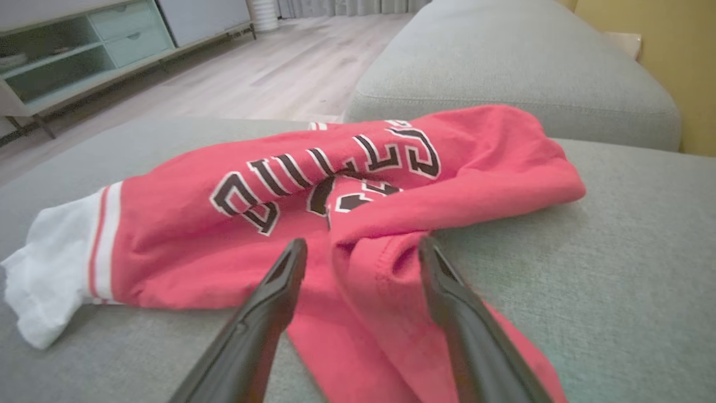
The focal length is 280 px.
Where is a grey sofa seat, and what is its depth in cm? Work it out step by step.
Pixel: (510, 52)
Edges: (381, 54), (654, 79)
Size in pixels = sqrt((654 - 381)^2 + (79 - 54)^2) = 274 px
Actual size ≈ 50.0 cm
Distance from the camera = focal length * actual size / size in pixels = 280 * 50.0 / 274 = 51.1 cm
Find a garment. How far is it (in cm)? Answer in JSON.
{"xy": [168, 242], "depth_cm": 17.2}
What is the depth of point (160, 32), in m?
1.77
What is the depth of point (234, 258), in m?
0.17
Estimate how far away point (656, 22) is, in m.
0.52
